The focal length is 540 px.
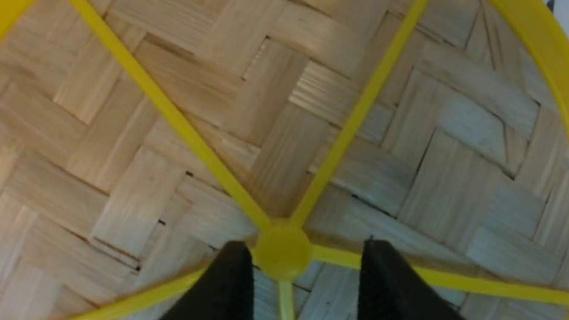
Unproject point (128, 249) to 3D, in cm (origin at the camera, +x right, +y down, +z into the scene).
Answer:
(-4.3, 2.4, 15.0)

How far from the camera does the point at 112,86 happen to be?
0.150 m

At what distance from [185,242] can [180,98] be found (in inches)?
1.56

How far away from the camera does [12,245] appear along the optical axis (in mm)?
153

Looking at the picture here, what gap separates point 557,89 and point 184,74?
115mm

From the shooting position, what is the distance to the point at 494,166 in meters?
0.159

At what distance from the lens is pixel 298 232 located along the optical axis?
14.0cm

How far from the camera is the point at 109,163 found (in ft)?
0.490

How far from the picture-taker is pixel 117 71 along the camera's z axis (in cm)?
15.0

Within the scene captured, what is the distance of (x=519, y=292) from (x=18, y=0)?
16.7 centimetres

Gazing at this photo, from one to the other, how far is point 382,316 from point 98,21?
11.1 centimetres

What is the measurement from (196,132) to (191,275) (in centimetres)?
3.8

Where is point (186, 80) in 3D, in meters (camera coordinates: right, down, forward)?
(-0.027, -0.022, 0.150)

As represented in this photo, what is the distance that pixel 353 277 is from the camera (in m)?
0.151

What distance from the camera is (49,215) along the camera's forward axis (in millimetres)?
151

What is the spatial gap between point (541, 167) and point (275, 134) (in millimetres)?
83

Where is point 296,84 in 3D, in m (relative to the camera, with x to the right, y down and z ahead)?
(0.003, -0.021, 0.150)

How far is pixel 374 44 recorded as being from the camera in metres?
0.155
